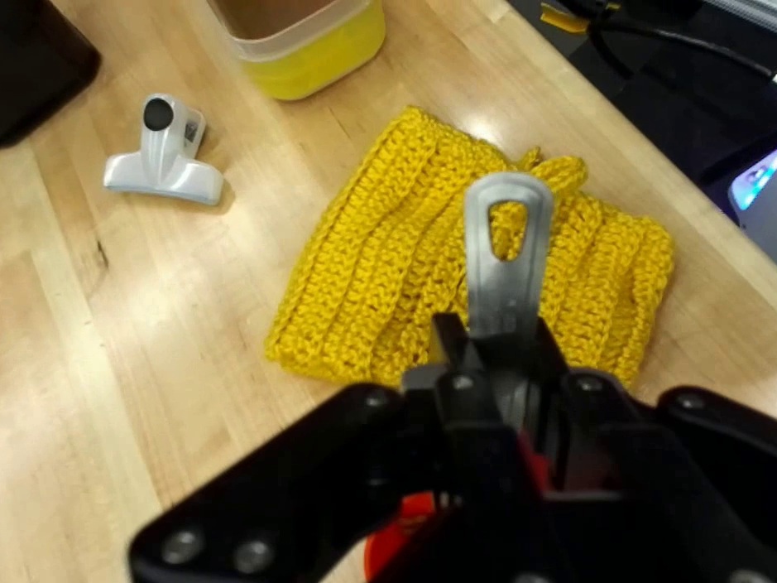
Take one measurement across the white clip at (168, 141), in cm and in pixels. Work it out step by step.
Actual size: about 6.5 cm
Edges: (161, 195), (175, 98)
Apparent size = sqrt((175 - 161)^2 + (195 - 98)^2) = 98 px
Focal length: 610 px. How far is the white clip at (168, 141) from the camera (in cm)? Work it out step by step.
Distance from the camera = focal length * actual size / apparent size = 610 * 6.5 / 98 = 40.5 cm
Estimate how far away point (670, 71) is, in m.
0.582
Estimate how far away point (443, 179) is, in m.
0.355
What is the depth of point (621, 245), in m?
0.328
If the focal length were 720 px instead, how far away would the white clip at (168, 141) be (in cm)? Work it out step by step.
Distance from the camera = focal length * actual size / apparent size = 720 * 6.5 / 98 = 47.8 cm
